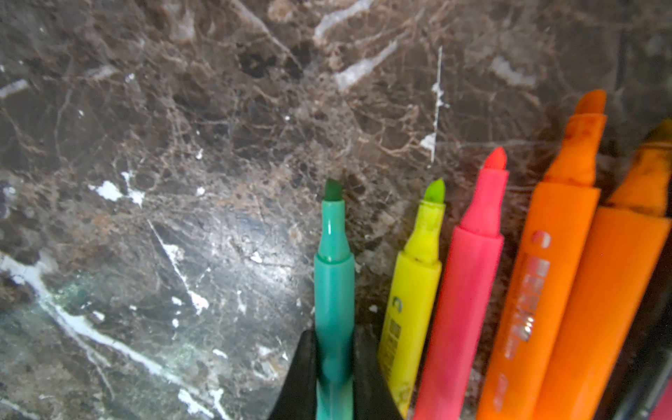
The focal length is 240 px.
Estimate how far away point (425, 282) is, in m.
0.078
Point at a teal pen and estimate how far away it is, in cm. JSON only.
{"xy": [334, 258], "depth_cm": 7.9}
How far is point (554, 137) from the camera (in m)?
0.079
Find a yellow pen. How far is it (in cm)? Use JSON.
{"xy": [418, 266], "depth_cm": 7.7}
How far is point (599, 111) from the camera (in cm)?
6.9
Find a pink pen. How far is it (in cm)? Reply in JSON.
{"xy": [477, 244], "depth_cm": 7.5}
